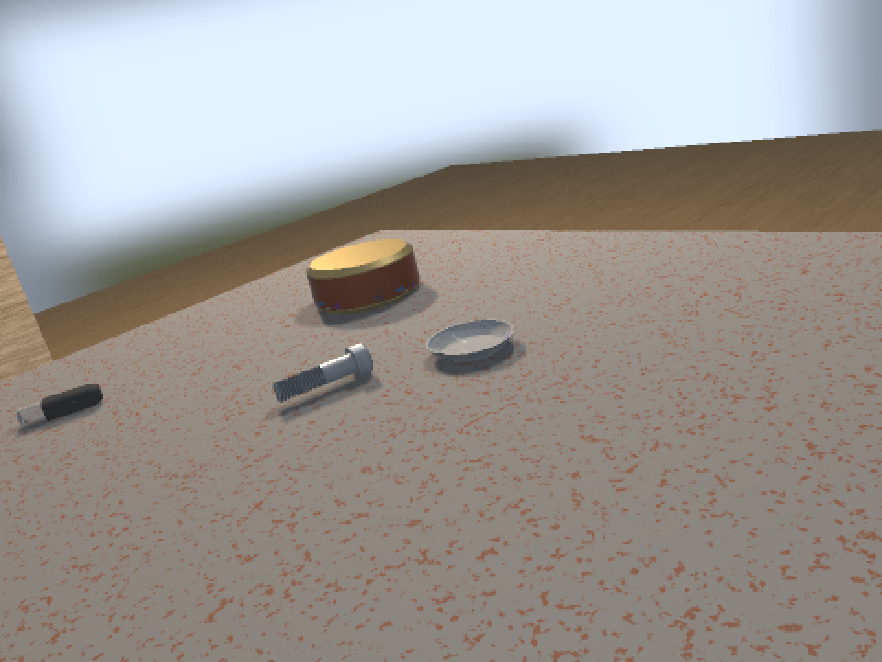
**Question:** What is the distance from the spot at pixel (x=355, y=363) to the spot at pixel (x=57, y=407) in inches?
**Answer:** 8 in

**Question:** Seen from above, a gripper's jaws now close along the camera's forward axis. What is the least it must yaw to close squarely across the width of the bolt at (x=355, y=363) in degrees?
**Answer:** 30°

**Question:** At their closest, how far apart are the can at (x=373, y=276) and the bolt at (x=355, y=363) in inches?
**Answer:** 4 in

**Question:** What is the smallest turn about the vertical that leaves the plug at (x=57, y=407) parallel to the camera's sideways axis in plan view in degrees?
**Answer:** 23°

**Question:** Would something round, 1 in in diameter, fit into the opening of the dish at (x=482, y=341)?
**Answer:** yes

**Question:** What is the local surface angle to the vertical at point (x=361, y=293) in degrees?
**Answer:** 0°

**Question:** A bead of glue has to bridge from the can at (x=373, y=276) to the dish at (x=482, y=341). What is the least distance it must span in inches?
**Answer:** 4 in

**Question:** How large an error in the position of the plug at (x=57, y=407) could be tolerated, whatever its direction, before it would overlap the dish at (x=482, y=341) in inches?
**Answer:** 9 in

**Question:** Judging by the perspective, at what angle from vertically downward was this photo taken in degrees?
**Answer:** 70°

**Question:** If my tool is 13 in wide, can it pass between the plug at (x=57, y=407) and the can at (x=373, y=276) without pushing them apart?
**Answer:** no

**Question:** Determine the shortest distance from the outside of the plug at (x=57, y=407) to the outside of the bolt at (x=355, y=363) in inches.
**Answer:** 6 in

